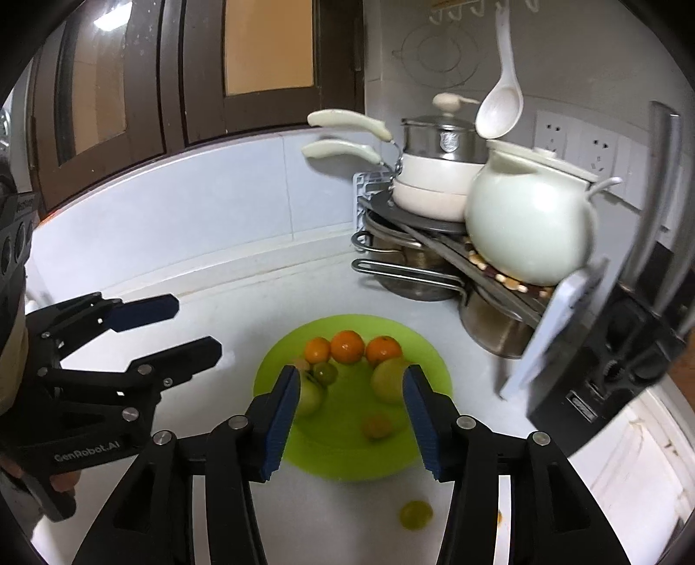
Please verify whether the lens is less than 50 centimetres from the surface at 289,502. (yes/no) yes
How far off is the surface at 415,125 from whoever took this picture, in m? approximately 0.316 metres
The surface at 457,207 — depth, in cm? approximately 32.1 centimetres
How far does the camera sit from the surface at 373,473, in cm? approximately 20.2 centimetres
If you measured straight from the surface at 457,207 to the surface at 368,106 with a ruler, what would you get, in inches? approximately 12.3 inches
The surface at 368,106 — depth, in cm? approximately 44.2 centimetres
